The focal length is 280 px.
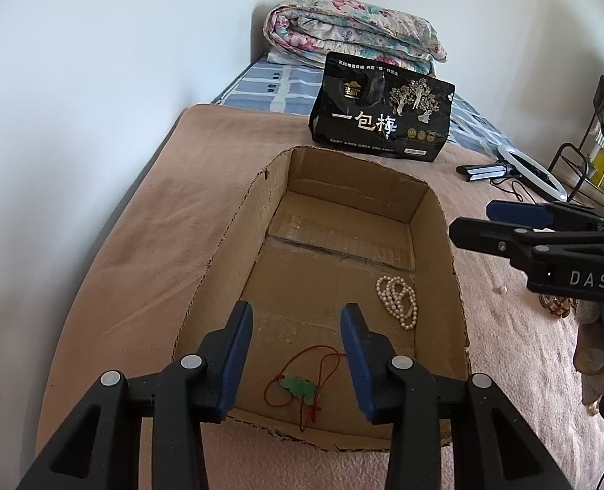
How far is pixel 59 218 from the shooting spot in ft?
0.593

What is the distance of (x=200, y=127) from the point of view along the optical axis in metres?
0.403

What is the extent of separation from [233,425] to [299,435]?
65 mm

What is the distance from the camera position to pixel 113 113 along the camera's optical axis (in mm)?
232

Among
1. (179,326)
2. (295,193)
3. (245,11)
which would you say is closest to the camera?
(179,326)

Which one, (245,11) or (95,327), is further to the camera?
(245,11)

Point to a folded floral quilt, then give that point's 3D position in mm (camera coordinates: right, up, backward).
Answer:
(352, 33), at (197, 789, -802)

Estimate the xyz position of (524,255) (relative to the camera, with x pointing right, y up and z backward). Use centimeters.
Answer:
(9.8, -0.5, -9.3)

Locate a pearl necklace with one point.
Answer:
[398, 301]

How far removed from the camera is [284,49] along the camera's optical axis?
2.750ft

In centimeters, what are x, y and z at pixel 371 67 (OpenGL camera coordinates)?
(10.4, 26.0, -33.7)

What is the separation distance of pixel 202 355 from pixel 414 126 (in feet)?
1.456

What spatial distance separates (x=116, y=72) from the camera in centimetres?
21.1

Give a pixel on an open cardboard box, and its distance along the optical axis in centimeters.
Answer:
(222, 244), 18.0 centimeters

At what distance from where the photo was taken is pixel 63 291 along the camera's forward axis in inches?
7.53

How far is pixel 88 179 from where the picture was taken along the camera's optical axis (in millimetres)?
217

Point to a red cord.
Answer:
(302, 409)

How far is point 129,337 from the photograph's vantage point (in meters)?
0.180

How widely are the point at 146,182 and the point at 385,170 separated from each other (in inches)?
11.24

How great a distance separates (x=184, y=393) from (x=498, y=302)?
1.050 feet

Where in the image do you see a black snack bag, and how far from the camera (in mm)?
[384, 114], 380 mm

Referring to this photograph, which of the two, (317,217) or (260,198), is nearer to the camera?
(260,198)
